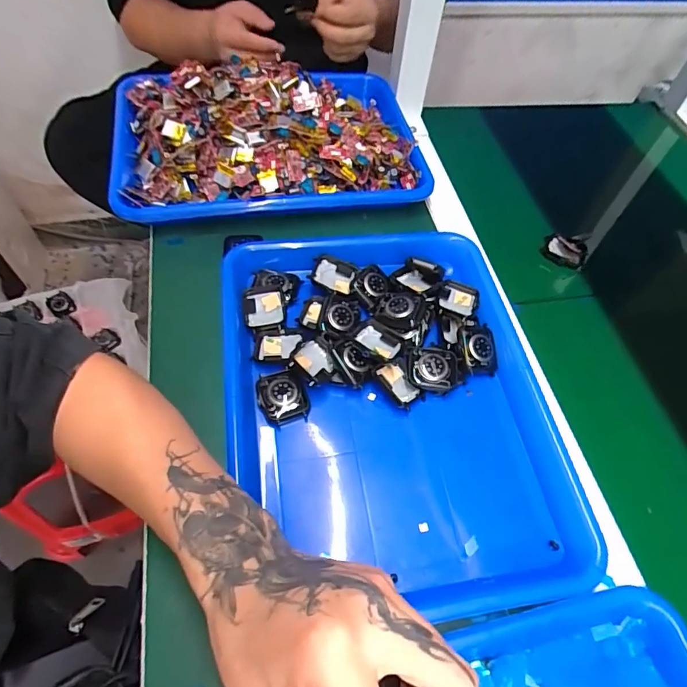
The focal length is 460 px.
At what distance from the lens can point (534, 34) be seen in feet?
3.956

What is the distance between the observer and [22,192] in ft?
4.049

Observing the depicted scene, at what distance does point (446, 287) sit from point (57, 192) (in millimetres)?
1231

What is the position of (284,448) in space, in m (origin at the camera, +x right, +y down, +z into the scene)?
(-0.046, 0.082, 0.355)

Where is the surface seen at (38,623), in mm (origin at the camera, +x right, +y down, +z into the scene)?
(-251, 231, 371)

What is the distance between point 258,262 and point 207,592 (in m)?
0.301

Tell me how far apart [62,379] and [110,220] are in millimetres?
1202

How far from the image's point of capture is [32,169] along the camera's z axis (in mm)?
1151

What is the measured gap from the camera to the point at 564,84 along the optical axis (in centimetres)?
142.7

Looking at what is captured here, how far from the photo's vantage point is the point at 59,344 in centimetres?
32.0

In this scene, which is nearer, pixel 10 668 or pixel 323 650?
pixel 323 650

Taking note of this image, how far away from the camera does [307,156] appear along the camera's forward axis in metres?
0.488

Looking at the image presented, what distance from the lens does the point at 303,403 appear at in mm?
372

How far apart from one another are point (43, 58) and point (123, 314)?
0.619 m

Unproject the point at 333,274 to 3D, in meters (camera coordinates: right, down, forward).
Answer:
(-0.009, -0.066, 0.443)

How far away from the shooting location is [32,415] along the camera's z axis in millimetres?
299

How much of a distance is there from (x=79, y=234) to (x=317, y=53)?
36.44 inches

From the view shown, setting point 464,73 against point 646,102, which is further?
point 464,73

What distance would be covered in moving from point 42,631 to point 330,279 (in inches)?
15.00

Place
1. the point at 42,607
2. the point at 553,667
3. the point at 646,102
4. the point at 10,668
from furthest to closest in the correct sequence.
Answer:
1. the point at 646,102
2. the point at 42,607
3. the point at 10,668
4. the point at 553,667

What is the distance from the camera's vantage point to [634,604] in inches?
11.11

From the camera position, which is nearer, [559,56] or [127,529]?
[127,529]

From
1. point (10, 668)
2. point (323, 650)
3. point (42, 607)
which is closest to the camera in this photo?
point (323, 650)
